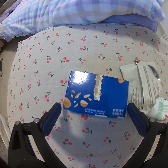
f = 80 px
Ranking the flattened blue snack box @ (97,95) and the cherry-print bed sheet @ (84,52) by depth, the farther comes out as the cherry-print bed sheet.
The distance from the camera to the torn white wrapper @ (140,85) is 12 centimetres.
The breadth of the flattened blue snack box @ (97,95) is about 6 centimetres.
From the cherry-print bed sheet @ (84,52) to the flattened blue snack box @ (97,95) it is 9 centimetres.
